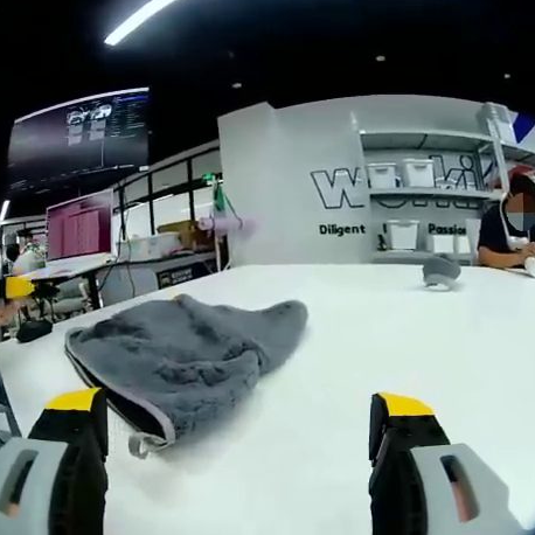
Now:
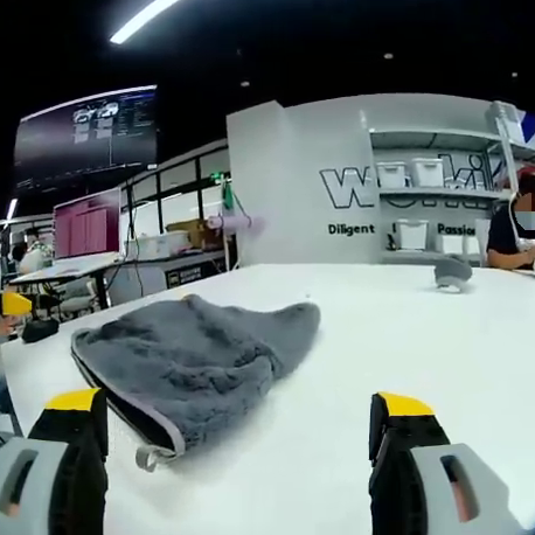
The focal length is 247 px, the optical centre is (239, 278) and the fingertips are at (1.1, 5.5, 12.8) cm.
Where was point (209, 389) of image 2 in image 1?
[198, 382]
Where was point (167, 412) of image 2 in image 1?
[159, 403]
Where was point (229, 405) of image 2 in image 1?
[217, 397]
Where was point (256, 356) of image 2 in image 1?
[243, 351]
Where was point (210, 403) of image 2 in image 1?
[199, 395]
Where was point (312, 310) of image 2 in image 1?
[299, 307]
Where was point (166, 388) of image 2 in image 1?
[158, 383]
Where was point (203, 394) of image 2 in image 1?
[192, 386]
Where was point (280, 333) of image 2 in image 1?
[269, 330]
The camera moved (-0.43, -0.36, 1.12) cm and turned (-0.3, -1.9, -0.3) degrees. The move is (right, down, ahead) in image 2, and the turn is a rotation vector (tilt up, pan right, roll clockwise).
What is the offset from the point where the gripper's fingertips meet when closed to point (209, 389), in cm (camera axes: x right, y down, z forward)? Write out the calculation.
Same point in image 1: (198, 382)
Lens distortion: small
With the camera's turn undone = (198, 382) rotated by (0.3, 1.9, 0.3) degrees = (206, 380)
Disparity in y = 380 - 389 = -9 px, too small to triangulate
Depth ≈ 20.9 cm
Right of the camera ≈ -2.7 cm
Down from the camera ≈ 10.2 cm
Offset = (right, down, depth) - fingertips = (-2.7, 10.2, 20.9) - (1.1, 5.5, 12.8) = (-3.8, 4.7, 8.1) cm
If I closed now, would that point be between the fingertips? no
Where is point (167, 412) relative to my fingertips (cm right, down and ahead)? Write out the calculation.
Same point in image 1: (159, 403)
Lens distortion: too large to triangulate
Depth ≈ 15.8 cm
Right of the camera ≈ -5.3 cm
Down from the camera ≈ 9.9 cm
Offset = (right, down, depth) - fingertips = (-5.3, 9.9, 15.8) - (1.1, 5.5, 12.8) = (-6.4, 4.4, 3.0) cm
If I closed now, would that point be between the fingertips? no
